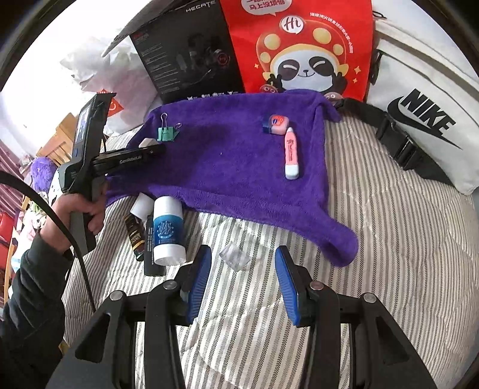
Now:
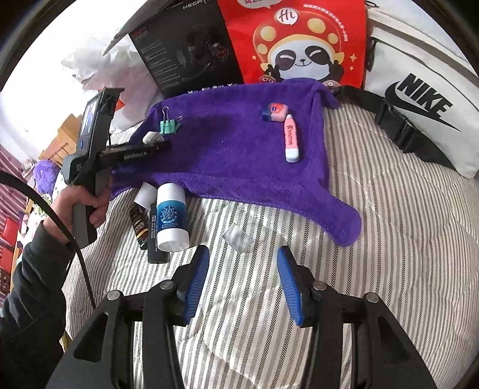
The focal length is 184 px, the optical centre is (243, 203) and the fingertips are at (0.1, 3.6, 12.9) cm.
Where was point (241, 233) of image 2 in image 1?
[238, 250]
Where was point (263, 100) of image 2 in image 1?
[264, 110]
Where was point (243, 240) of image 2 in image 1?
[240, 258]
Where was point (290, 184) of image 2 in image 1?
[288, 204]
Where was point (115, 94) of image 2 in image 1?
[107, 100]
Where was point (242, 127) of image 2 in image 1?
[241, 137]
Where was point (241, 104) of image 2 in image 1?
[241, 113]
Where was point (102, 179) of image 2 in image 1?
[98, 186]
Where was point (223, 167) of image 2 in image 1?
[221, 180]
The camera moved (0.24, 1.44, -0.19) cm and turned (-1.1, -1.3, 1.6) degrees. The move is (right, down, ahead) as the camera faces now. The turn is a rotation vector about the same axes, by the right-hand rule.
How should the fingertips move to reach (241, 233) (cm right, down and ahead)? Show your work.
Match in image 1: (238, 250)
Lens distortion: too large to triangulate
Estimated depth ≈ 19.2 cm
Right of the camera = (x - centre x) · depth / focal length = (241 - 243) · 19.2 / 184 = -0.2 cm
Down from the camera = (y - centre y) · depth / focal length = (233 - 203) · 19.2 / 184 = 3.1 cm
Offset = (right, down, depth) - fingertips = (-0.2, 3.1, 19.2) - (0.1, 3.6, 12.9) = (-0.3, -0.5, 6.3) cm
Between the fingers? no
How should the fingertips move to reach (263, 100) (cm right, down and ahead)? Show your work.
Match in image 1: (264, 110)
Lens distortion: too large to triangulate
Estimated depth ≈ 27.5 cm
Right of the camera ≈ 3.4 cm
Down from the camera ≈ -17.4 cm
Offset = (right, down, depth) - fingertips = (3.4, -17.4, 27.5) - (0.1, 3.6, 12.9) = (3.3, -21.0, 14.6) cm
Between the fingers? no
